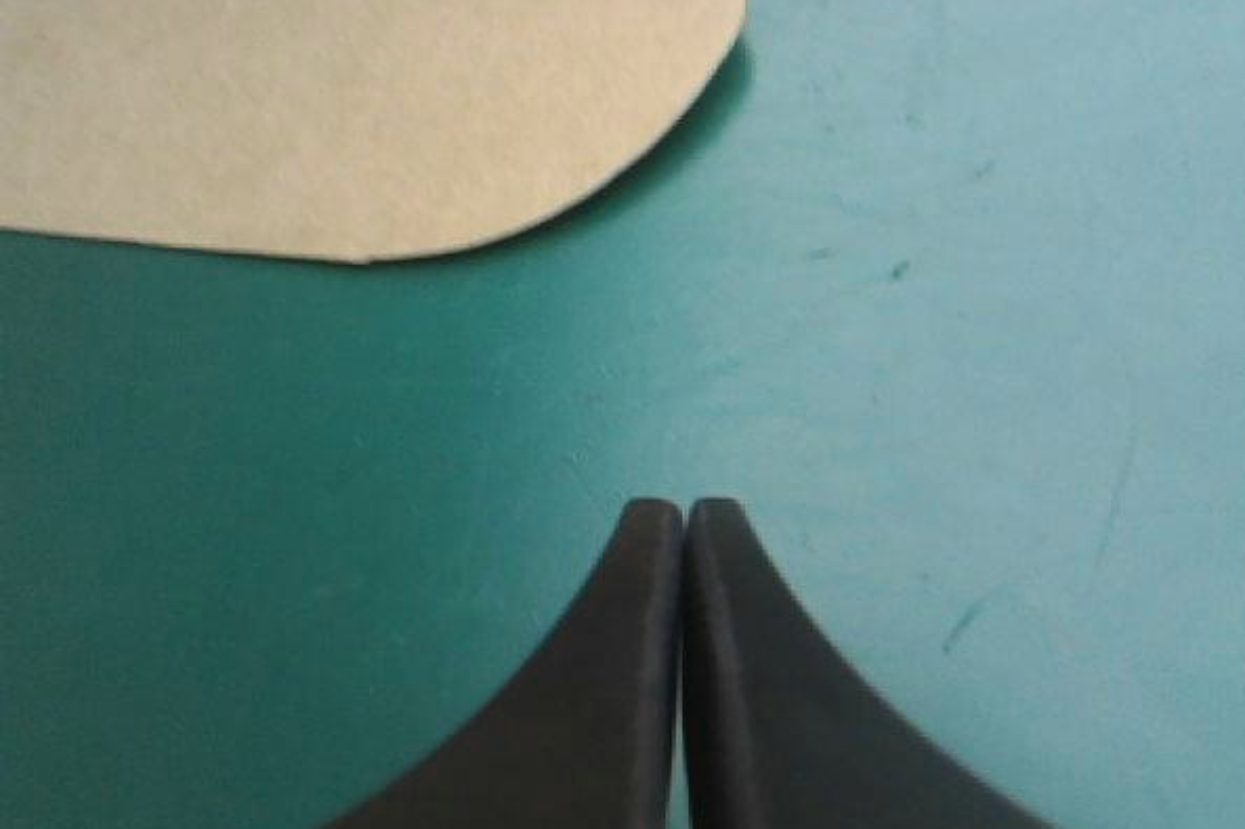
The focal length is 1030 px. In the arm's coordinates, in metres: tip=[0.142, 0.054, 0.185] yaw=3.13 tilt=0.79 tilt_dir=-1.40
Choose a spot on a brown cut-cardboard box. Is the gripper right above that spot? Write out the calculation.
Brown cut-cardboard box: pixel (259, 64)
Spot straight below the gripper: (758, 656)
Error right in the picture ≈ -0.141 m
Error up in the picture ≈ 0.160 m
Picture right, in the arm's axes = (cos(yaw), sin(yaw)) = (cos(3.13), sin(3.13)) = (-1.000, 0.012)
Picture up, in the arm's axes = (-sin(yaw), cos(yaw)) = (-0.012, -1.000)
Move = error right · picture right + error up · picture up = -0.141 · (-1.000, 0.012) + 0.160 · (-0.012, -1.000) = (0.139, -0.162) m
New position = tip + move = (0.142, 0.054) + (0.139, -0.162) = (0.281, -0.108) m
Length of the move = √(0.139² + (-0.162)²) = 0.213 m
Lined up (within 0.02 m)? 0.213 ≥ 0.02, so no
